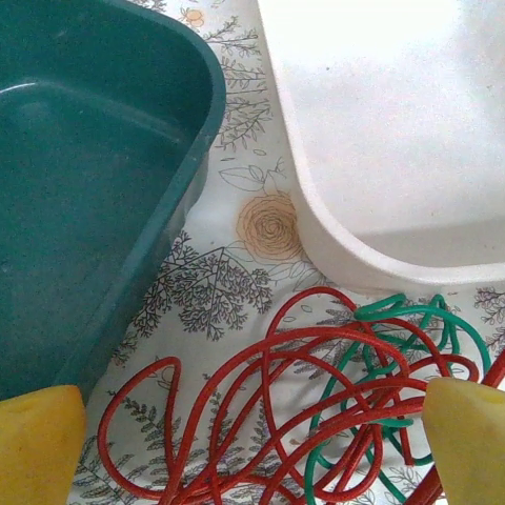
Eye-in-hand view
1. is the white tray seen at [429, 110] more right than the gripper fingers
Yep
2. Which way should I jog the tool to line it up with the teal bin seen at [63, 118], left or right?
Left
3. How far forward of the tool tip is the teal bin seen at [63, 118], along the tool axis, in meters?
Approximately 0.173 m
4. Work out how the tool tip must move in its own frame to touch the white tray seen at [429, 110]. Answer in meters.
0.109 m right, 0.042 m up and 0.191 m forward
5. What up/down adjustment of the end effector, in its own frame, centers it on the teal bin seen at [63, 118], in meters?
0.040 m up
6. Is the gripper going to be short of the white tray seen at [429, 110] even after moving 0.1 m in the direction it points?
Yep
